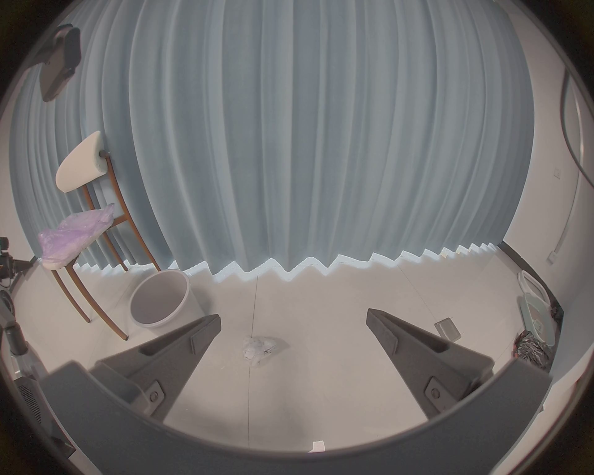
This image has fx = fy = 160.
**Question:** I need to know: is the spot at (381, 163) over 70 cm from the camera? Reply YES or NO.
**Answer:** NO.

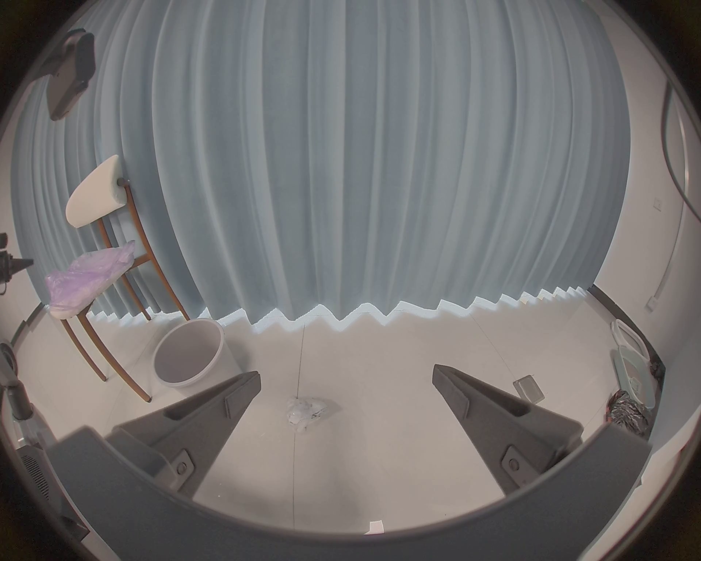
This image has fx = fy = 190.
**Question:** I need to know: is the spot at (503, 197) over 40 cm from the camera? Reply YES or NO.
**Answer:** YES.

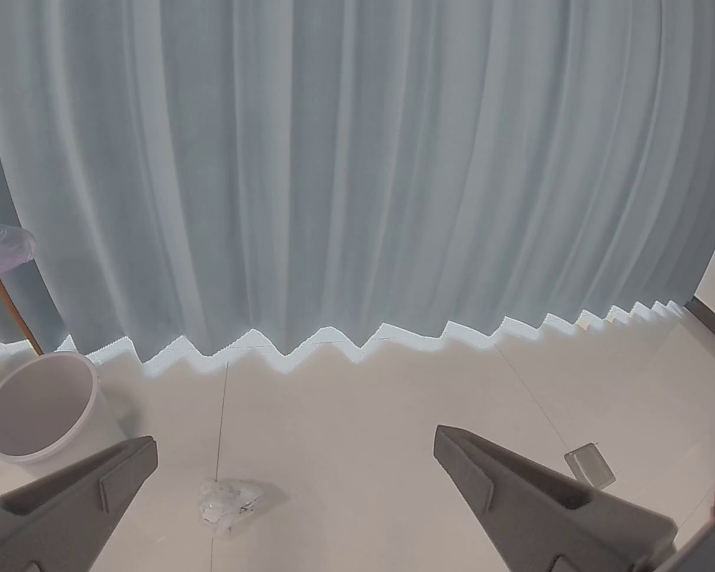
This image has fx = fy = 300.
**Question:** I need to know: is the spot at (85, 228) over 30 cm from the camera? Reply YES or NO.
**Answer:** YES.

